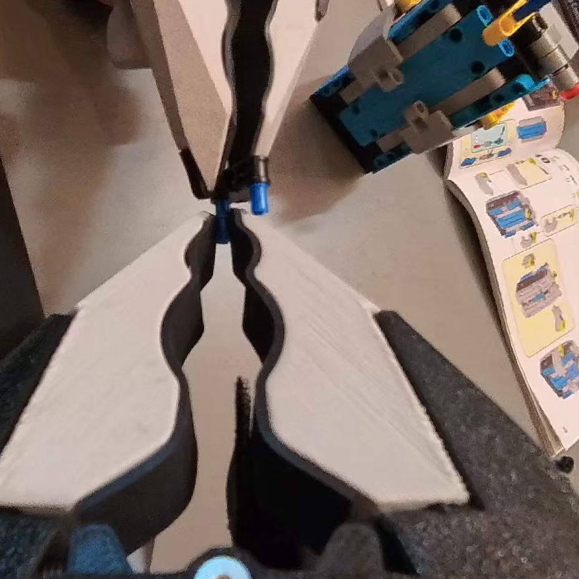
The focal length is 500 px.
The distance between the lens and the spot at column 369, row 177 is 30.3 cm.
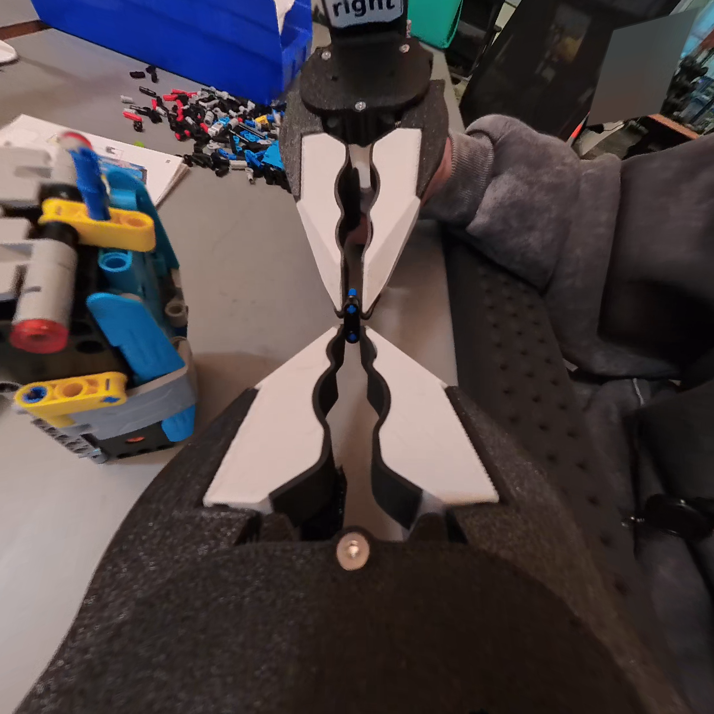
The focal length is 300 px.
The distance between the lens and the blue bin located at column 174, row 38 is 34.9 cm.
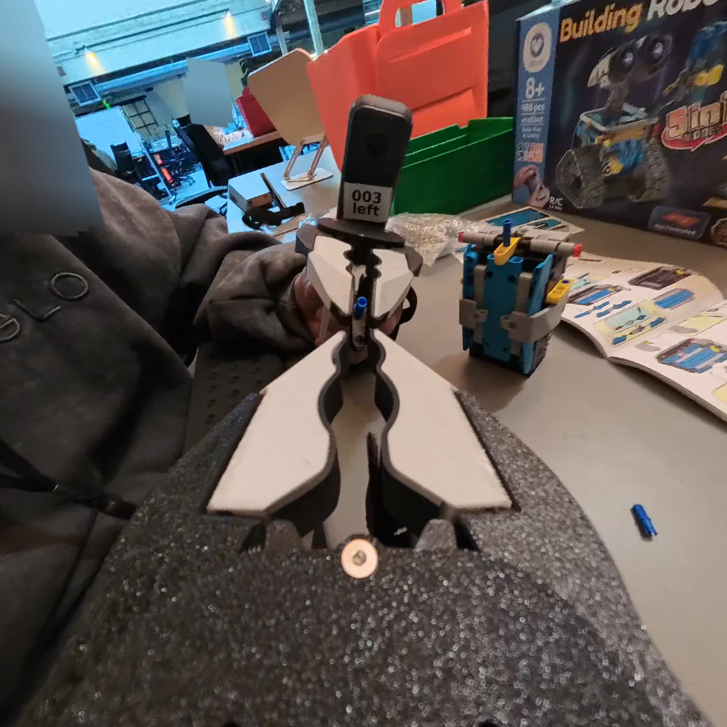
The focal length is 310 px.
The distance between the lens and the kit box located at column 629, row 110 is 33.4 cm.
